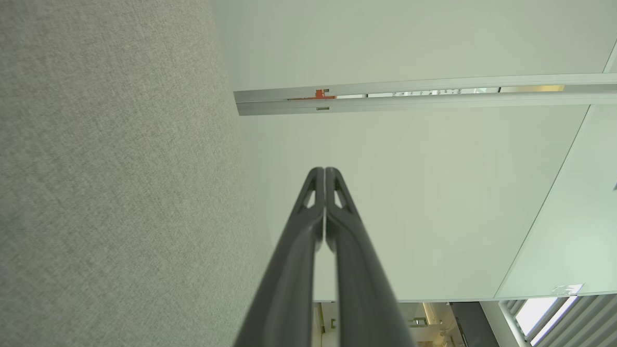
Operator: Work out how far the point at <576, 146> is from the camera's viewpoint. Answer in a sentence.
Robot: I'd say 697 mm.
Operator: How far is the point at <450, 65> from me, looking through this camera? Tell me briefly.
Robot: 601 mm from the camera.
Operator: Find out if the point at <459, 75> is farther than 400 mm from the camera
Robot: yes
Operator: Could you estimate how much farther the point at <515, 82> is from the camera than the point at <35, 166>? Tell me briefly.
Robot: About 481 mm further away.
Operator: In this picture, how far from the camera is the point at <265, 31>? Answer in a sentence.
Robot: The point at <265, 31> sits about 599 mm away.
